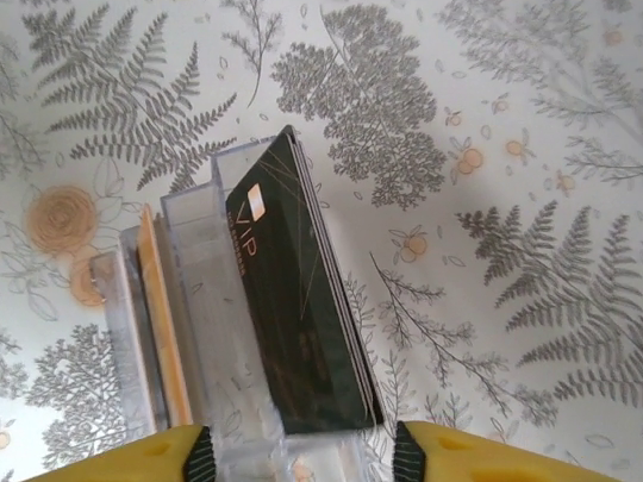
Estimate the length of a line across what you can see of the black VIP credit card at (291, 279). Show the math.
True size ~ 8.7 cm
Edge pixels: (258, 160), (334, 429)
Apparent size = sqrt((334 - 258)**2 + (429 - 160)**2) = 280 px
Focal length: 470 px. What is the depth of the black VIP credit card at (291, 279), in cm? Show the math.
Depth = focal length * true size / apparent size = 470 * 8.7 / 280 = 14.6 cm
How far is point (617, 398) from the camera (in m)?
0.227
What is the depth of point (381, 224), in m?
0.249
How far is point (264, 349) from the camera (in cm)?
15.7
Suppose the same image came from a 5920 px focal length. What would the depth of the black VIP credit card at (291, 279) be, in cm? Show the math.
Depth = focal length * true size / apparent size = 5920 * 8.7 / 280 = 183.9 cm
